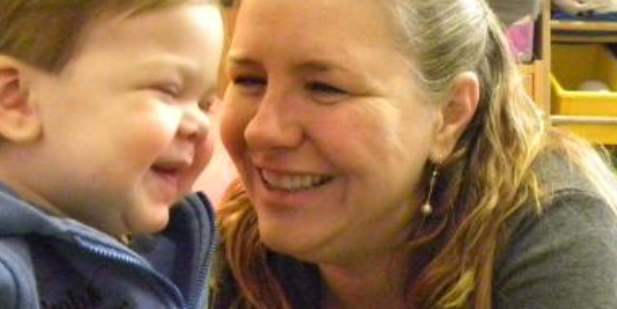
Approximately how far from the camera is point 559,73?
2213 mm

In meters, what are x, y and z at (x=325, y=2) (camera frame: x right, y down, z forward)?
(0.02, -0.14, 0.90)

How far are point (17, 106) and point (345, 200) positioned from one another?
347 mm

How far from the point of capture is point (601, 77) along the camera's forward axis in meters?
2.20

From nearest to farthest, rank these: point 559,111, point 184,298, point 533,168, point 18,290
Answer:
1. point 18,290
2. point 184,298
3. point 533,168
4. point 559,111

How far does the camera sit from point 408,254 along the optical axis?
3.43 feet

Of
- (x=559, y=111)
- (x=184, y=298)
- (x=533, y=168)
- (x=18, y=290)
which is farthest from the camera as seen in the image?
(x=559, y=111)

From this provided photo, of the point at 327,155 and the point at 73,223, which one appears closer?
the point at 73,223

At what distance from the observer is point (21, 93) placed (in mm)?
703

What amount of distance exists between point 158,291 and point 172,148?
12cm

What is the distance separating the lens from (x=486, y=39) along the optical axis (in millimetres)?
1027

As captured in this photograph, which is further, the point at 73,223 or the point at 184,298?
the point at 184,298

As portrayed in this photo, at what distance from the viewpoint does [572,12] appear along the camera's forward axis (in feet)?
6.67

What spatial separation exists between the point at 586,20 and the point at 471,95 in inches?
45.5

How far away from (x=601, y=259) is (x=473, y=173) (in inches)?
6.1

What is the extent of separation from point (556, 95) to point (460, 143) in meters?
1.10

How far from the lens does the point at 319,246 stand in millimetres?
945

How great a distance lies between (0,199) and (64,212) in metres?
0.09

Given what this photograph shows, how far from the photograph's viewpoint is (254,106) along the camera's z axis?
37.3 inches

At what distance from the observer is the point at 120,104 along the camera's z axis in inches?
27.3

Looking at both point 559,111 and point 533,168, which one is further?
point 559,111

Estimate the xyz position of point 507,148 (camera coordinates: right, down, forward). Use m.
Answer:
(0.21, -0.01, 1.01)

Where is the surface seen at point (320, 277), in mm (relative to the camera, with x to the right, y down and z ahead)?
(15, 147, 1149)
